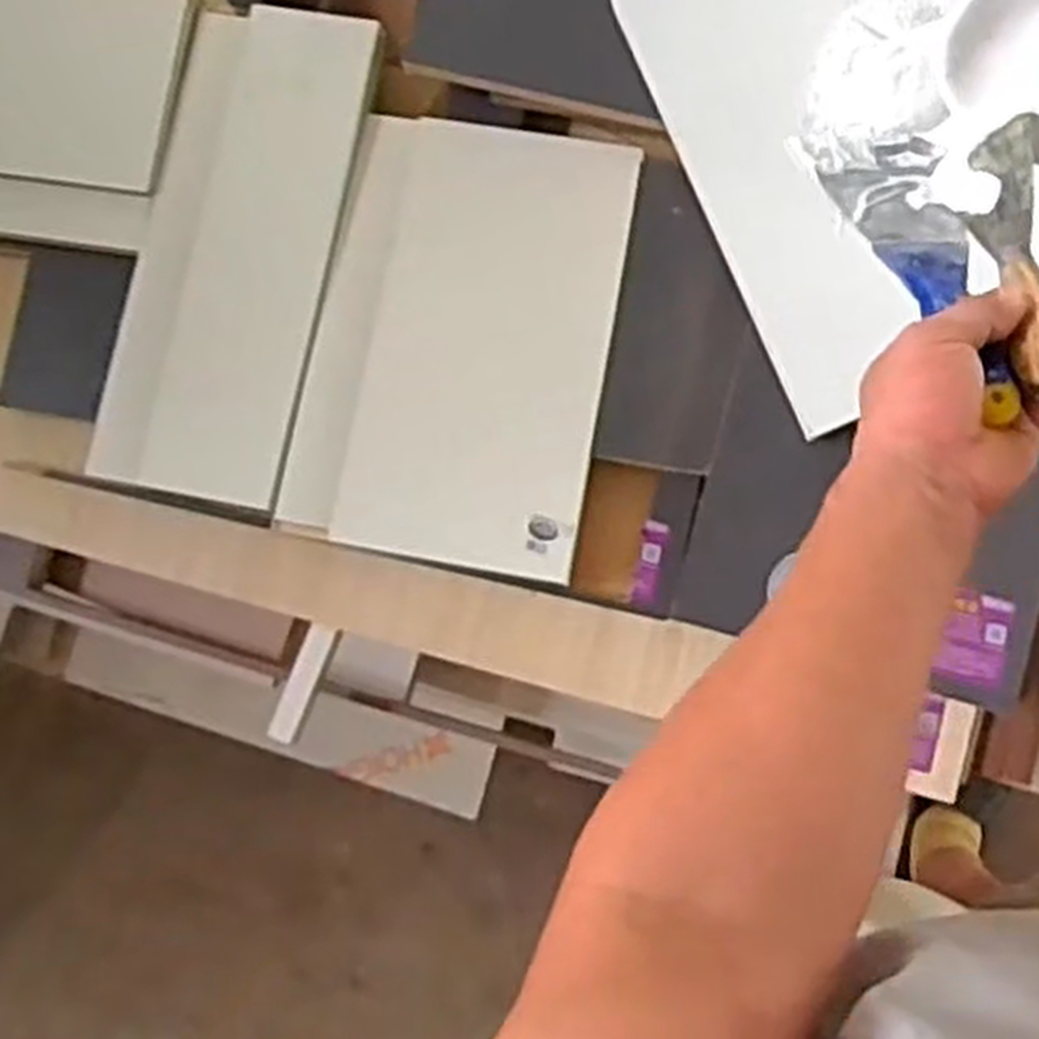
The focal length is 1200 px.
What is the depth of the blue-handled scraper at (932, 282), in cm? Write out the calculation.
Opposite edges: (845, 160), (1020, 415)
Actual span ≈ 15.8 cm
Span in pixels = √((1020 - 845)² + (415 - 160)²) = 309 px
Depth = focal length · actual span / span in pixels = 1200 · 15.8 / 309 = 61.4 cm
